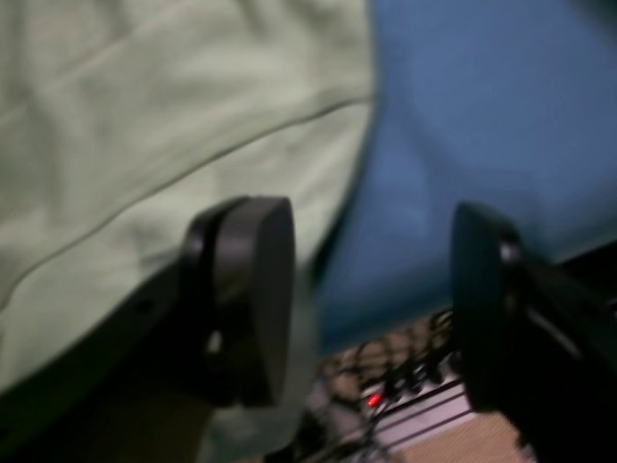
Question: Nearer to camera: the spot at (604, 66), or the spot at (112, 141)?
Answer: spot at (604, 66)

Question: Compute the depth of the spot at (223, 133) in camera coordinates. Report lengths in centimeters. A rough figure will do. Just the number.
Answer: 21

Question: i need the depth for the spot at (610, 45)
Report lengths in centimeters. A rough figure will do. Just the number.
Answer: 16

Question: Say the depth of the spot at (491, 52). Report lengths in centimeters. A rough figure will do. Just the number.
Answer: 17

